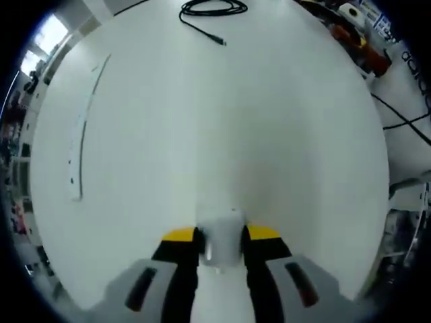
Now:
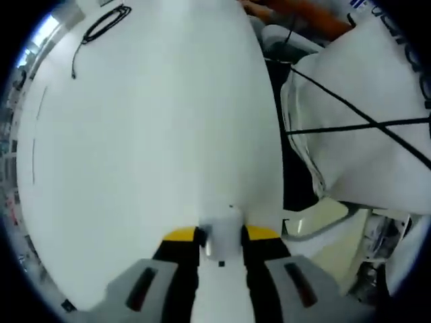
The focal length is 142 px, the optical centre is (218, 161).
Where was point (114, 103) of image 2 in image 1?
[324, 99]
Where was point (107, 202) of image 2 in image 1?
[336, 188]
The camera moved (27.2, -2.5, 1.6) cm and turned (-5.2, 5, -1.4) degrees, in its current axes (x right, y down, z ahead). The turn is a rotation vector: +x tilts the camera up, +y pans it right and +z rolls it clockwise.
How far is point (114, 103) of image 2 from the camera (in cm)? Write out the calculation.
Match in image 1: (324, 99)
Lens distortion: too large to triangulate
Depth ≈ 13.3 cm
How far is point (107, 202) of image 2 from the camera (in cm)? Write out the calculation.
Match in image 1: (336, 188)
Lens distortion: too large to triangulate
Depth ≈ 12.9 cm
